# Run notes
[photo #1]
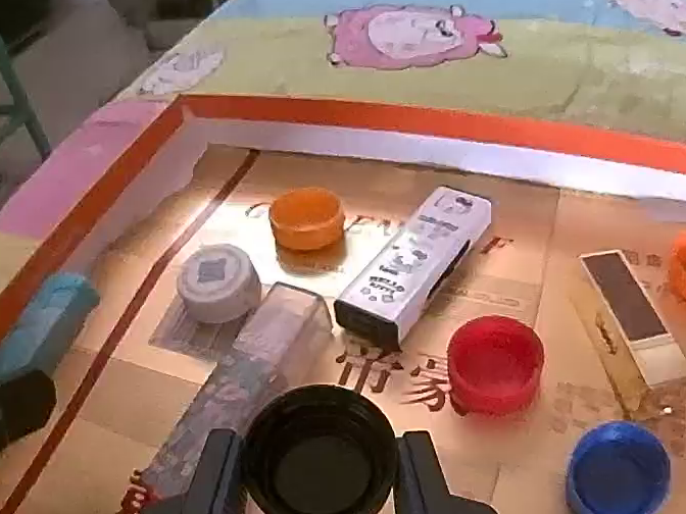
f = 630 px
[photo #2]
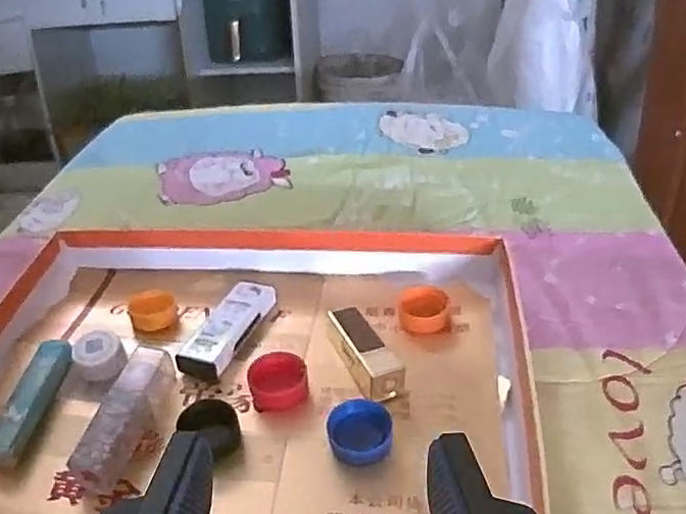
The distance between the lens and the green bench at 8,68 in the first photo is 142.2 cm.
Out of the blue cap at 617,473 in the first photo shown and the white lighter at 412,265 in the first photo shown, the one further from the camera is the white lighter.
